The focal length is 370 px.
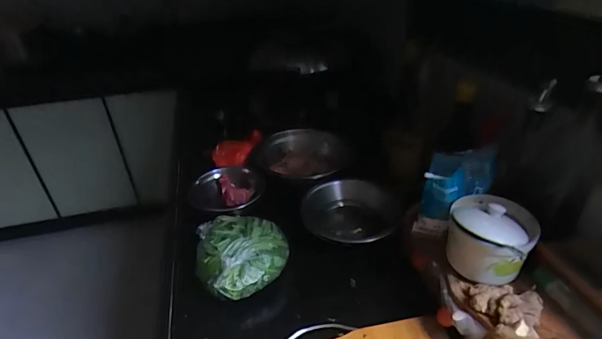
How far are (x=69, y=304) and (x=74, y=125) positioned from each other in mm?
916

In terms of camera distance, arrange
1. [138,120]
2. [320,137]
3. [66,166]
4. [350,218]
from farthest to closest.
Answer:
[66,166], [138,120], [320,137], [350,218]

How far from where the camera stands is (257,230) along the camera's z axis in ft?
1.94

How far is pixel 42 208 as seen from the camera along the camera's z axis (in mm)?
1782

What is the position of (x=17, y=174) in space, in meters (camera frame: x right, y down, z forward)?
(-1.286, 0.024, 1.684)

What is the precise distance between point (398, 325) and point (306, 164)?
1.387 ft

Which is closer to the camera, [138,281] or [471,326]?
[471,326]

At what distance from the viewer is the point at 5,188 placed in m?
1.70

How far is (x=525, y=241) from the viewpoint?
432mm

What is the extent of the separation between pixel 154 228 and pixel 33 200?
0.57m

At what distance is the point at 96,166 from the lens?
1.74 metres

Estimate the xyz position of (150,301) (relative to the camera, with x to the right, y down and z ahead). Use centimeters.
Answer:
(-75.9, 66.8, 187.4)

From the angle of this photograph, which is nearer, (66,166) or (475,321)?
(475,321)

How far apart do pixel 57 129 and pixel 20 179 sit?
32.7 centimetres

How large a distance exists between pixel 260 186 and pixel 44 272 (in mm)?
1687

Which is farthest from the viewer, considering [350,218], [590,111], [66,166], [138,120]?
[66,166]

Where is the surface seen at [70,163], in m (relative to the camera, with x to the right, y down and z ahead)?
(-1.062, -0.030, 1.709)

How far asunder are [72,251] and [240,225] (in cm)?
165.1

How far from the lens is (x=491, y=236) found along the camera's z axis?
0.43m

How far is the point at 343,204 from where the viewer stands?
72.9 cm

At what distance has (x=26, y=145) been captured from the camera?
163.0 centimetres

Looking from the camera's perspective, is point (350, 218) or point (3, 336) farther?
point (3, 336)

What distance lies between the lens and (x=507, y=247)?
0.43 meters
